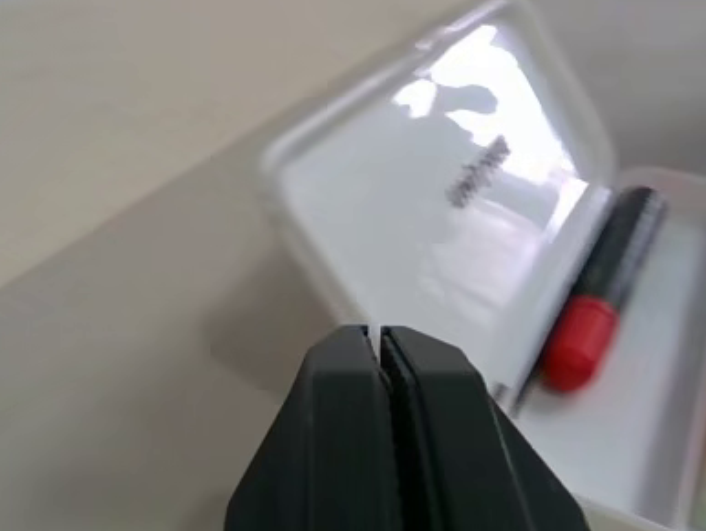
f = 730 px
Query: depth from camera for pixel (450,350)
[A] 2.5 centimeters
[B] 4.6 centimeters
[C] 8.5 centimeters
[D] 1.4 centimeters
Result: C
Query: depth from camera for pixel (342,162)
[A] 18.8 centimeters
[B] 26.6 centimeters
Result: A
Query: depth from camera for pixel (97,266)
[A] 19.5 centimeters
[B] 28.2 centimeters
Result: B
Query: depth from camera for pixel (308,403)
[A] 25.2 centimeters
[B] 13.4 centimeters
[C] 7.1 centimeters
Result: C
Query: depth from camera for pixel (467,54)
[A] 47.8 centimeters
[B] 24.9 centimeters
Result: B
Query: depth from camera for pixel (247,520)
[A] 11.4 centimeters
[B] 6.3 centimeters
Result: B
